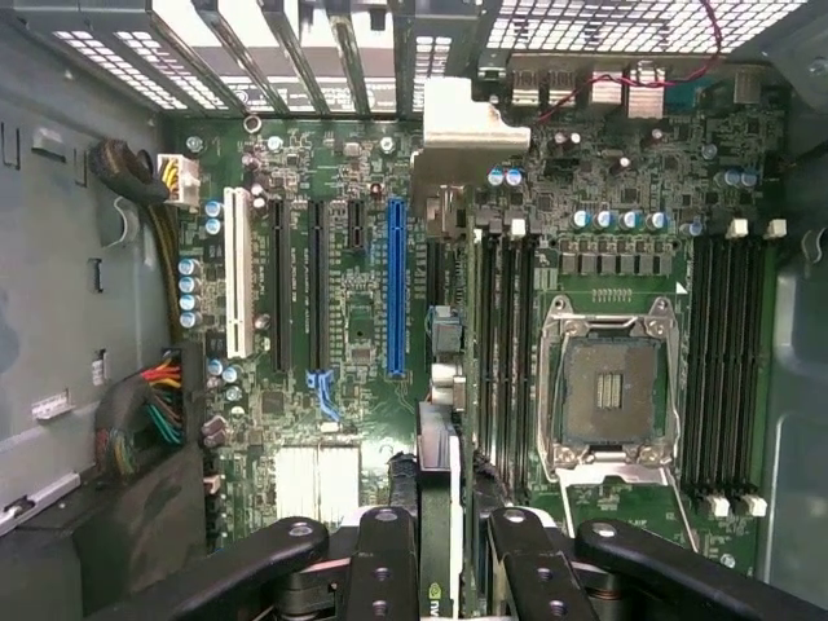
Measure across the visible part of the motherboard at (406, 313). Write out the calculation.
Actual span ≈ 31.3 cm
Edge pixels: (187, 303), (768, 331)
Span in pixels = sqrt((768 - 187)^2 + (331 - 303)^2) = 582 px
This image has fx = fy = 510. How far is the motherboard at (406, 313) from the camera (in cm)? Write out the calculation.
Distance from the camera = focal length * actual span / span in pixels = 510 * 31.3 / 582 = 27.4 cm
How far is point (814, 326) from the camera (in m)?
0.254
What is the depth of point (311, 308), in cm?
26.9
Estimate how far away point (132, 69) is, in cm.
19.9
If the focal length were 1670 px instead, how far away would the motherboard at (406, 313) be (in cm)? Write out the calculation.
Distance from the camera = focal length * actual span / span in pixels = 1670 * 31.3 / 582 = 89.8 cm
